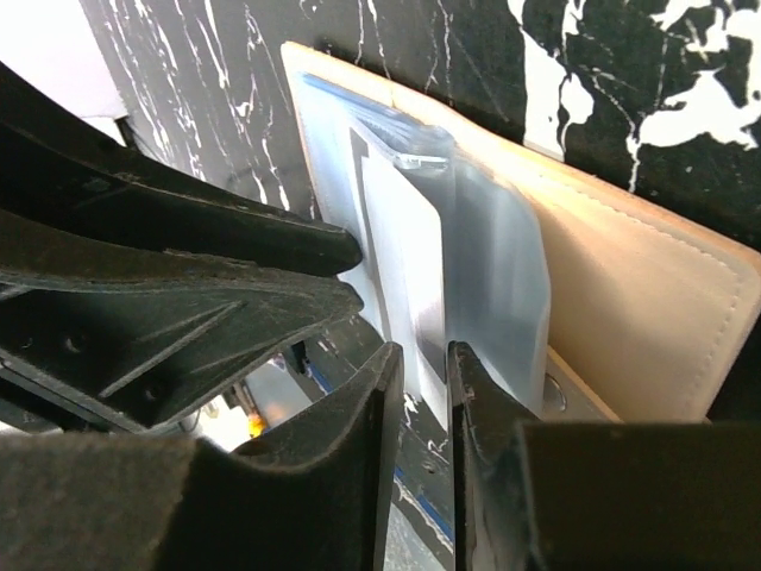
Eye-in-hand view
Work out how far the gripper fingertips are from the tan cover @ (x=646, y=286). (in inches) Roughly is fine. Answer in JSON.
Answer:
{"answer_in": 3}
